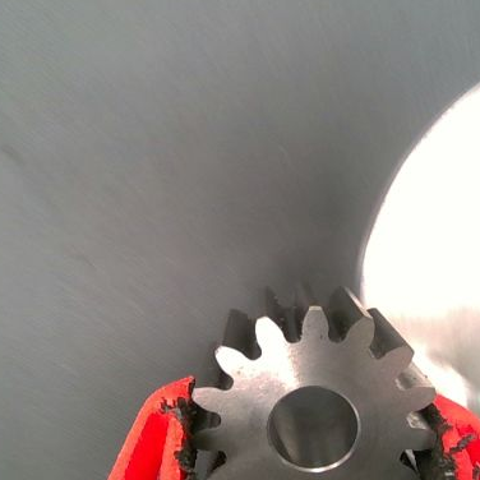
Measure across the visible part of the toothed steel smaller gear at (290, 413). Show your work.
Real size ≈ 3.3 cm
Edge pixels: (218, 416), (421, 408)
Size in the image = √((421 - 218)² + (416 - 408)²) = 203 px
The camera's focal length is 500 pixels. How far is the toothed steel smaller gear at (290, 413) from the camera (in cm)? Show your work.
Depth = focal length · real size / size in the image = 500 · 3.3 / 203 = 8.1 cm
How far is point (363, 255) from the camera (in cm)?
14.1
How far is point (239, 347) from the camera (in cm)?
8.4
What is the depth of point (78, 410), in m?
0.149
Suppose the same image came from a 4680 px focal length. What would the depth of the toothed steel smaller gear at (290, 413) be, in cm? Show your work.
Depth = focal length · real size / size in the image = 4680 · 3.3 / 203 = 76.1 cm
